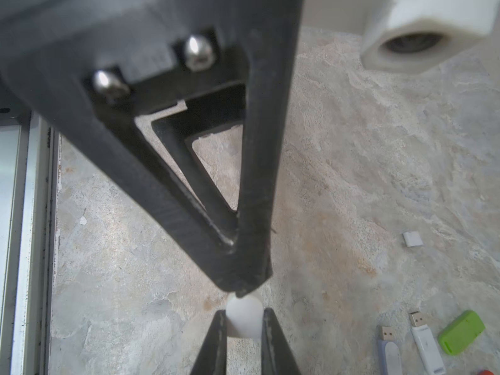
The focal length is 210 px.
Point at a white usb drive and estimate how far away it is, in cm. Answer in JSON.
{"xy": [241, 324], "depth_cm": 8.6}
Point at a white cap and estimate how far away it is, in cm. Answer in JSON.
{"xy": [413, 238], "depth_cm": 25.9}
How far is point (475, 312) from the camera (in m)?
0.245
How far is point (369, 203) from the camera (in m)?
0.273
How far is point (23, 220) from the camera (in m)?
0.211
